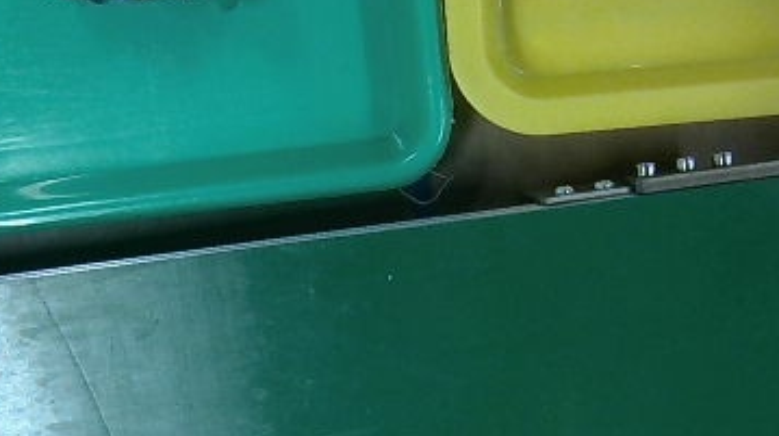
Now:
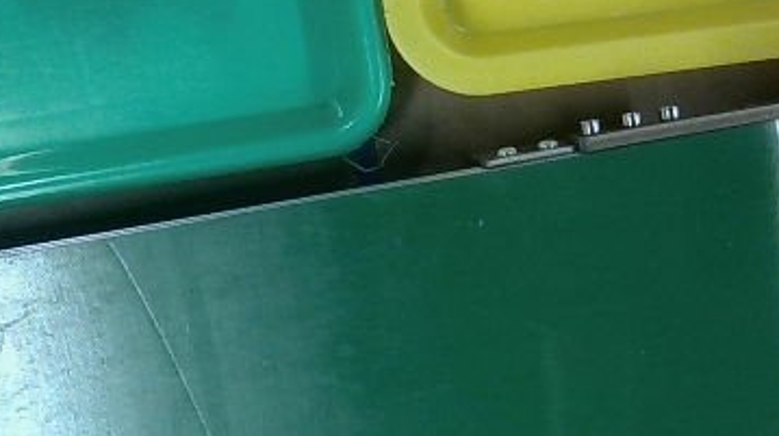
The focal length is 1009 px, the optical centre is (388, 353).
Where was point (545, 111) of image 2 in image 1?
[597, 155]
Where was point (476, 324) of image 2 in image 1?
[528, 355]
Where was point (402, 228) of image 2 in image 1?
[461, 260]
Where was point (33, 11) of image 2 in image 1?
[108, 39]
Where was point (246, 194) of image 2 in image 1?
[304, 221]
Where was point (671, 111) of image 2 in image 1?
[724, 158]
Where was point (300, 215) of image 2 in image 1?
[363, 244]
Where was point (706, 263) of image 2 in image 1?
[754, 305]
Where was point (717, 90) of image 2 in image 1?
[767, 139]
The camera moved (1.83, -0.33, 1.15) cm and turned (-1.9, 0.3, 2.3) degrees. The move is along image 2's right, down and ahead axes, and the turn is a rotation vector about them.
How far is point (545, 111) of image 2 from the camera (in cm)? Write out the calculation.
Same point in image 1: (597, 155)
Lens distortion: small
Without the rotation = (597, 155) rotated by (1.9, -0.3, -2.3) degrees = (584, 112)
Shift in x = 584 - 545 = 39 px
Pixels from centre = 584 - 388 = 196 px
Depth = (focal length * move right - pixels from centre * move ahead) / shift = (1009 * 1.83 - 196 * 1.15) / 39 = (1846.47 - 225.4) / 39 = 1621.07 / 39 = 41.6 cm
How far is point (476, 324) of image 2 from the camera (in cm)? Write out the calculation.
Same point in image 1: (528, 355)
Lens distortion: small
Without the rotation = (528, 355) rotated by (1.9, -0.3, -2.3) degrees = (522, 316)
Shift in x = 522 - 476 = 46 px
Pixels from centre = 522 - 388 = 134 px
Depth = (focal length * move right - pixels from centre * move ahead) / shift = (1009 * 1.83 - 134 * 1.15) / 46 = (1846.47 - 154.1) / 46 = 1692.37 / 46 = 36.8 cm
